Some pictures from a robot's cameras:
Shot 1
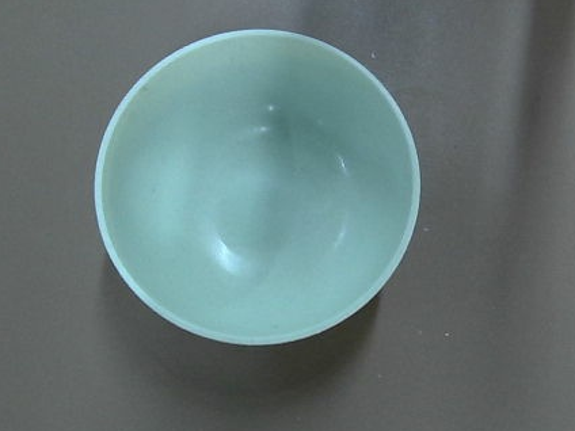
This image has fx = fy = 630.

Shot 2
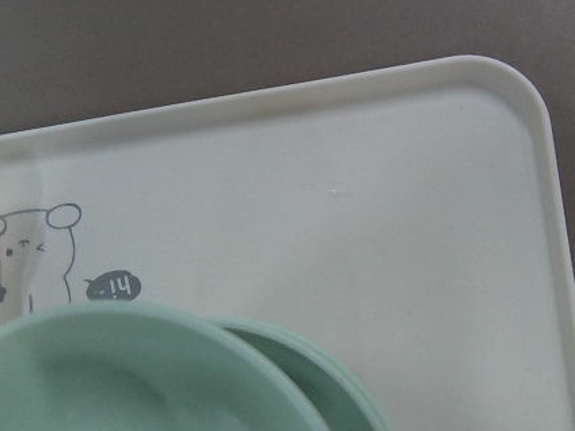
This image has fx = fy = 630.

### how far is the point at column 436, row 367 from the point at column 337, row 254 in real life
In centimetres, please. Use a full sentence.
The straight-line distance between the point at column 337, row 254 and the point at column 436, row 367 is 6.4 centimeters.

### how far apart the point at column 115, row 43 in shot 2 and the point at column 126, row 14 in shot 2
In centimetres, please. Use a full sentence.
Measured in 3D, the distance from the point at column 115, row 43 in shot 2 to the point at column 126, row 14 in shot 2 is 1.6 centimeters.

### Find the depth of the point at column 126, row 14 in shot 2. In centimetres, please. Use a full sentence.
The point at column 126, row 14 in shot 2 has a depth from the camera of 31.7 centimeters.

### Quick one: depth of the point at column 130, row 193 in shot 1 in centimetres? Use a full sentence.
Relative to the camera, the point at column 130, row 193 in shot 1 sits at a depth of 28.4 centimeters.

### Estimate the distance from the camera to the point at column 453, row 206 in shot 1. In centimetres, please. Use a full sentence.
Along the camera's viewing axis, the point at column 453, row 206 in shot 1 is 31.4 centimeters out.

